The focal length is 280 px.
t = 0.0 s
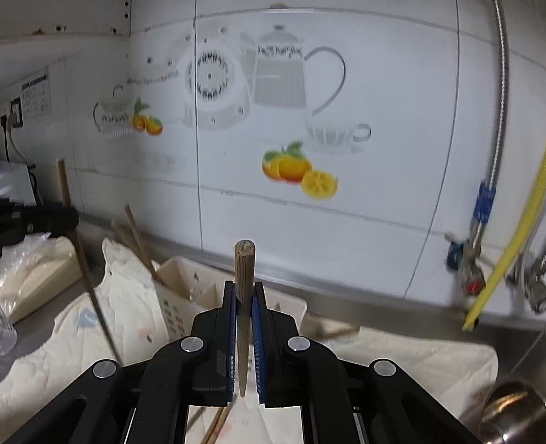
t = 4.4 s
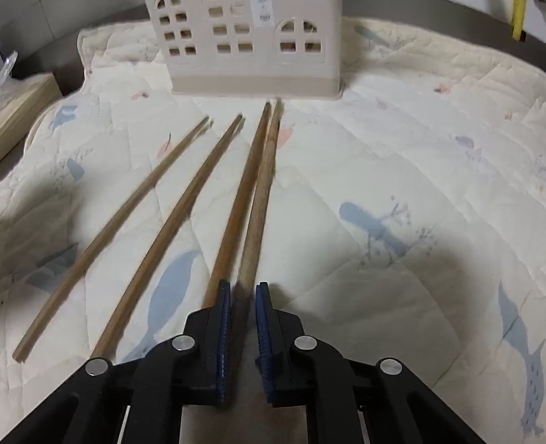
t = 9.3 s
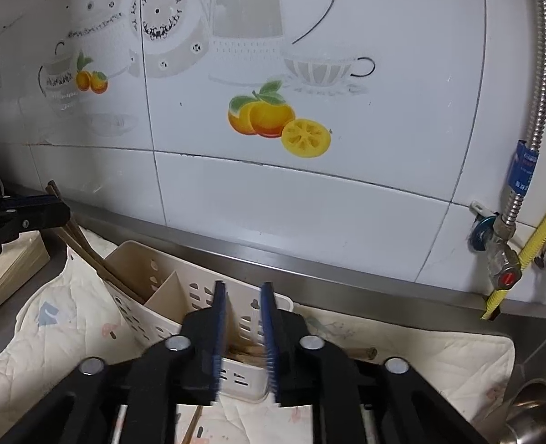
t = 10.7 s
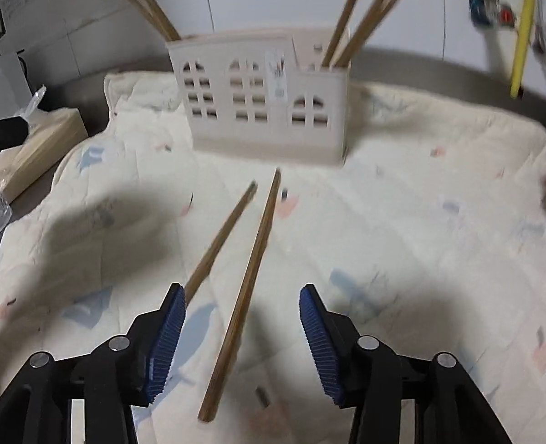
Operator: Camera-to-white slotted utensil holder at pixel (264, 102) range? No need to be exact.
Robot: ~26 cm
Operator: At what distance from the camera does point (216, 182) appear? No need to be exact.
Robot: ~29 cm
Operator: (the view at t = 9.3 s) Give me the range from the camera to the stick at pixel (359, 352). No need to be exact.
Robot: ~31 cm
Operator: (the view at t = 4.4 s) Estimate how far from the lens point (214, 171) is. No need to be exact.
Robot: ~19 cm
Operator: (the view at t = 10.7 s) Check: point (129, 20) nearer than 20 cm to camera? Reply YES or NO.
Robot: NO
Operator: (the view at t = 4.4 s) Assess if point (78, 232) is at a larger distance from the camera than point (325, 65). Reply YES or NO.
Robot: NO
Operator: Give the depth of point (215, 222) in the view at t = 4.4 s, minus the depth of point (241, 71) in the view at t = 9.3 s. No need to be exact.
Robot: -7 cm
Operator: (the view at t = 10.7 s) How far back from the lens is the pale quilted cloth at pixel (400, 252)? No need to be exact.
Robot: ~21 cm
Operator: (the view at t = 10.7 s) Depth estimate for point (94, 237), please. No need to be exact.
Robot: ~24 cm
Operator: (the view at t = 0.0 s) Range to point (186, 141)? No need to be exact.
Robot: ~38 cm
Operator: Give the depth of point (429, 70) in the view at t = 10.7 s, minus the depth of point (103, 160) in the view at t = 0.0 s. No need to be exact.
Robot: -17 cm
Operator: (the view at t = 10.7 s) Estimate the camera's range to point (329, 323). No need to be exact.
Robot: ~9 cm
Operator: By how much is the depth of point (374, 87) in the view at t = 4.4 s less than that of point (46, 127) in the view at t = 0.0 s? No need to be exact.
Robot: 21 cm
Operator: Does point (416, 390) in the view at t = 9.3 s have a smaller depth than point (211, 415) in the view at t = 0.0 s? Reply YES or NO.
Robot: YES
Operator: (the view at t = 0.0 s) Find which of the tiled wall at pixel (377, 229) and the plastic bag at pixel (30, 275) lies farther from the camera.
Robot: the plastic bag
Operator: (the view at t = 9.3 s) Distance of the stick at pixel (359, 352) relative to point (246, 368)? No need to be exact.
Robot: ~16 cm
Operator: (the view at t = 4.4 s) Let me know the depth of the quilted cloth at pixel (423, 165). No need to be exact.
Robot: ~18 cm
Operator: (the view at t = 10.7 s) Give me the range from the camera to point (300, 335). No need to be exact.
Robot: ~17 cm
